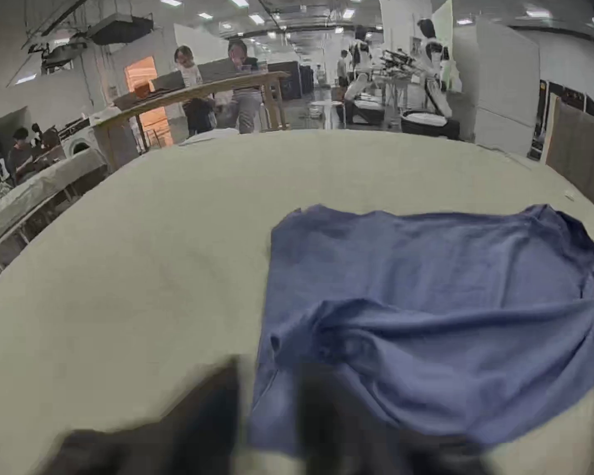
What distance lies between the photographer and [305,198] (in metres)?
0.396

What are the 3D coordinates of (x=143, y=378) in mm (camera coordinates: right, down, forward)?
(-134, 125, 154)

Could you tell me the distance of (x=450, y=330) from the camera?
6.77 inches

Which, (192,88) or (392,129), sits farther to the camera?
(392,129)

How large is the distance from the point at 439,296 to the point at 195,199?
425 millimetres

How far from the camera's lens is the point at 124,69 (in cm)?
463.9

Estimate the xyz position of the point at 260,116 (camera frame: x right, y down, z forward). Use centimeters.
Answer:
(-36.1, -131.6, 233.6)

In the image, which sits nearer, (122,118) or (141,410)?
(141,410)

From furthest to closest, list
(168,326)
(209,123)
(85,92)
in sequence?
(85,92) → (209,123) → (168,326)

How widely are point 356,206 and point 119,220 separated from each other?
1.513ft

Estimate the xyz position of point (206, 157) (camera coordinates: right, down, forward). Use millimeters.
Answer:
(-269, -250, 669)

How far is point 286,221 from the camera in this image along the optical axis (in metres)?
0.301

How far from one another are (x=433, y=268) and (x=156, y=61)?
25.160 ft

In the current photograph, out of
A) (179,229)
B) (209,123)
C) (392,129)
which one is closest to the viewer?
(179,229)

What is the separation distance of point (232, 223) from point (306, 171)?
0.731 feet

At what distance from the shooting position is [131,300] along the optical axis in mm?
229

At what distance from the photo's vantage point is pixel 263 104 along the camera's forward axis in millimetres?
2313

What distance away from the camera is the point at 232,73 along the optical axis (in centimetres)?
158.4

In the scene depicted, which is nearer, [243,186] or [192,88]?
[243,186]

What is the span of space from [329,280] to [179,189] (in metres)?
0.415

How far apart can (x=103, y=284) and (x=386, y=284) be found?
0.358 metres

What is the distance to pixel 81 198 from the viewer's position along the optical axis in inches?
23.16

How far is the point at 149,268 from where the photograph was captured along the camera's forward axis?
27.4 cm
